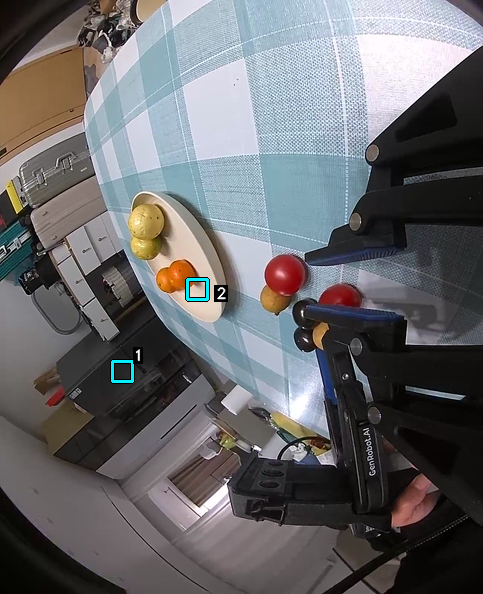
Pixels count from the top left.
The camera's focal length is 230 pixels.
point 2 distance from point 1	221.0 centimetres.
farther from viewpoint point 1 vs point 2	Point 1.
